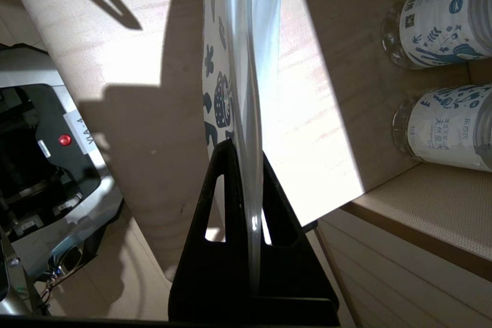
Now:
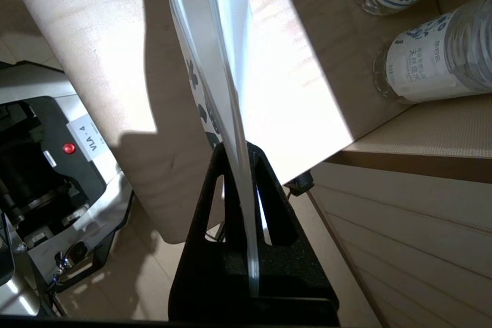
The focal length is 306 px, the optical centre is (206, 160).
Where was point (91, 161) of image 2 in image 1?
[87, 154]
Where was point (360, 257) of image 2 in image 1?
[343, 262]
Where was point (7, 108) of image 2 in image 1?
[2, 93]
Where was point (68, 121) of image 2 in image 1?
[65, 112]
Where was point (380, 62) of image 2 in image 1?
[402, 118]
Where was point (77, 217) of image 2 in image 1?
[68, 208]
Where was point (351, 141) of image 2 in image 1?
[362, 193]
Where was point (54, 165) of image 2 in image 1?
[48, 155]
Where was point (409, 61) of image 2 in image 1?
[433, 128]
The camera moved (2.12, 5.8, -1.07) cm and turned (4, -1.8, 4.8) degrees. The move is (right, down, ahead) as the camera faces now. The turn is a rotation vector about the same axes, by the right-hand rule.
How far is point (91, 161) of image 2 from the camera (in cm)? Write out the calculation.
In image 1: (87, 154)
Lens distortion: small
With the camera's turn undone = (87, 154) rotated by (-4, 1.8, -4.8) degrees = (98, 185)
Shift in y = 185 - 161 = 24 px
Pixels from centre = 185 - 160 = 25 px
Depth = (focal length * move down - pixels from centre * move ahead) / shift = (306 * 5.8 - 25 * (-1.07)) / 24 = (1774.8 - (-26.75)) / 24 = 1801.55 / 24 = 75.1 cm
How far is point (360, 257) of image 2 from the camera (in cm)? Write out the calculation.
In image 1: (343, 262)
Lens distortion: small
With the camera's turn undone = (343, 262) rotated by (-4, 1.8, -4.8) degrees = (368, 275)
Shift in y = 275 - 257 = 18 px
Pixels from centre = 275 - 160 = 115 px
Depth = (focal length * move down - pixels from centre * move ahead) / shift = (306 * 5.8 - 115 * (-1.07)) / 18 = (1774.8 - (-123.05)) / 18 = 1897.85 / 18 = 105.4 cm
